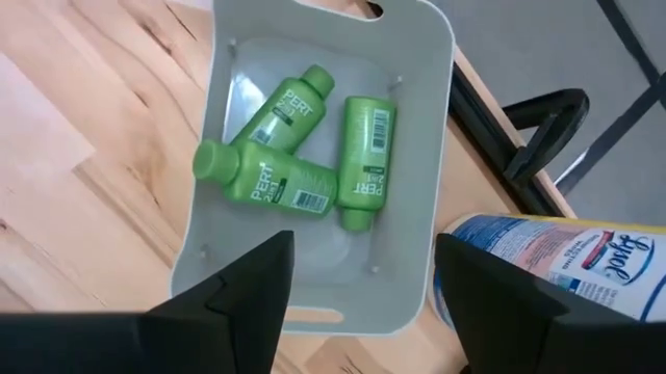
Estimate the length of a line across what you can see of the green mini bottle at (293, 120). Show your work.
True size: about 3.6 cm
Edge pixels: (268, 99), (309, 133)
Size in pixels = sqrt((309 - 268)^2 + (133 - 99)^2) = 53 px
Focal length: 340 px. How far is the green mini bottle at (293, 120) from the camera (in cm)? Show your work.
Depth = focal length * true size / size in pixels = 340 * 3.6 / 53 = 23.1 cm
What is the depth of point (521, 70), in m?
1.317
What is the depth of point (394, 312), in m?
0.206
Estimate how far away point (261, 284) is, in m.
0.074
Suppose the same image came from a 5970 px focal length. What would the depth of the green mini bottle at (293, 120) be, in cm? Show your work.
Depth = focal length * true size / size in pixels = 5970 * 3.6 / 53 = 405.5 cm
